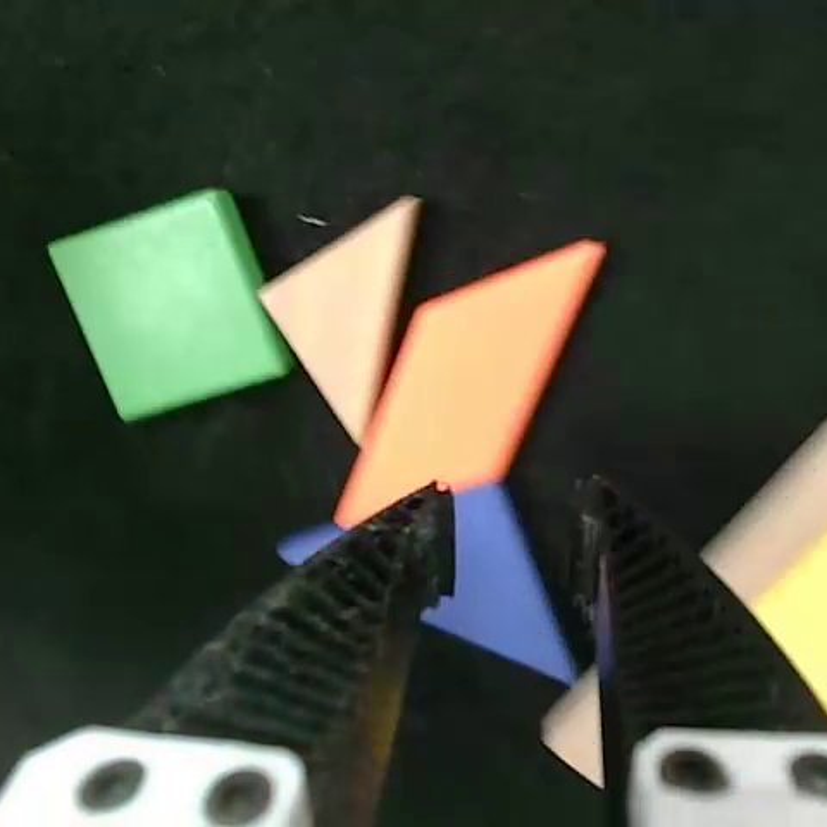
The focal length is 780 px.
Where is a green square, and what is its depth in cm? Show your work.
Location: (162, 279)
Edges: (138, 214), (203, 399)
Apparent size = sqrt((203 - 138)^2 + (399 - 214)^2) = 196 px
Real size: about 3.6 cm
Depth = focal length * real size / apparent size = 780 * 3.6 / 196 = 14.3 cm
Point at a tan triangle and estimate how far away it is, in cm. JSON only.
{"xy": [331, 305], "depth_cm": 14.8}
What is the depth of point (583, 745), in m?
0.180
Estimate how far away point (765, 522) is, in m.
0.163
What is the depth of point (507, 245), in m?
0.151
